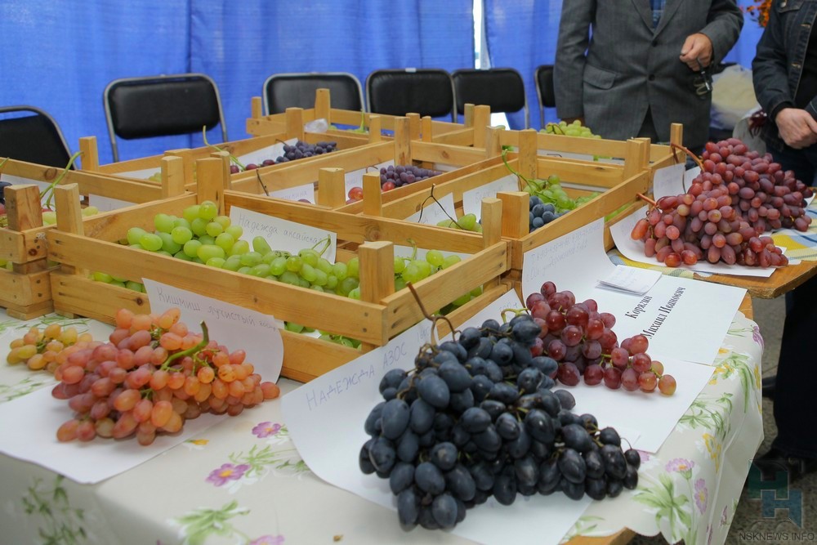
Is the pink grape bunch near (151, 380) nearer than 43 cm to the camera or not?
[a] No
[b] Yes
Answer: [a] No
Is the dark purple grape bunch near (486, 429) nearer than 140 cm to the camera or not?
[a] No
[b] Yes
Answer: [b] Yes
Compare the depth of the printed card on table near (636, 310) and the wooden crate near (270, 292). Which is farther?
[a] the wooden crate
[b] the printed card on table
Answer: [b] the printed card on table
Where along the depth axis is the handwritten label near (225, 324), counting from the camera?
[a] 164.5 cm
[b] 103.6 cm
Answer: [b] 103.6 cm
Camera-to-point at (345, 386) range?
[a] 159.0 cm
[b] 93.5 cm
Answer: [b] 93.5 cm
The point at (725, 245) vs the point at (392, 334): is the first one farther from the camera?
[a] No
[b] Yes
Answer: [b] Yes
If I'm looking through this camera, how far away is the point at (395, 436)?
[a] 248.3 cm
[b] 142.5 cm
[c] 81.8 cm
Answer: [c] 81.8 cm
